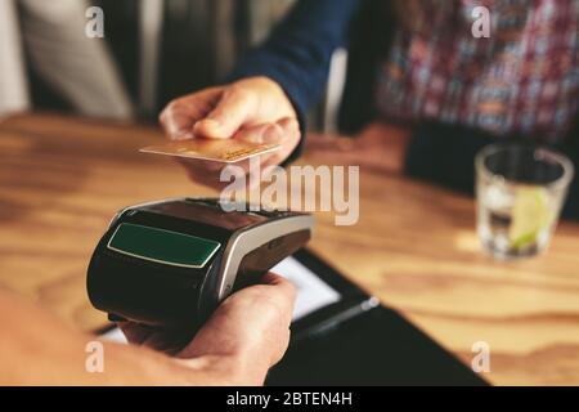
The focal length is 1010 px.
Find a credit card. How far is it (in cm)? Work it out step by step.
Position in the image: (211, 149)
Opposite edges: (139, 149), (278, 148)
Span in pixels = sqrt((278 - 139)^2 + (149 - 148)^2) = 139 px
Actual span ≈ 7.5 cm
Depth = focal length * actual span / span in pixels = 1010 * 7.5 / 139 = 54.5 cm
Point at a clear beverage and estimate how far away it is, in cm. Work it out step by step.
Position in the image: (519, 197)
Opposite edges: (506, 258), (530, 146)
Span in pixels = sqrt((530 - 506)^2 + (258 - 146)^2) = 115 px
Actual span ≈ 9.7 cm
Depth = focal length * actual span / span in pixels = 1010 * 9.7 / 115 = 85.2 cm
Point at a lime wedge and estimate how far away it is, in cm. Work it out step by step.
Position in the image: (529, 216)
Opposite edges: (520, 247), (538, 187)
Span in pixels = sqrt((538 - 520)^2 + (247 - 187)^2) = 63 px
Actual span ≈ 5.2 cm
Depth = focal length * actual span / span in pixels = 1010 * 5.2 / 63 = 83.4 cm
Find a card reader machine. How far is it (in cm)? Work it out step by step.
Position in the image: (185, 258)
Opposite edges: (88, 283), (312, 224)
Span in pixels = sqrt((312 - 88)^2 + (283 - 224)^2) = 232 px
Actual span ≈ 12.1 cm
Depth = focal length * actual span / span in pixels = 1010 * 12.1 / 232 = 52.7 cm
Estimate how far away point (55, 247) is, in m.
0.845
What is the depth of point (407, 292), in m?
0.798
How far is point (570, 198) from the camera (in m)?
0.934
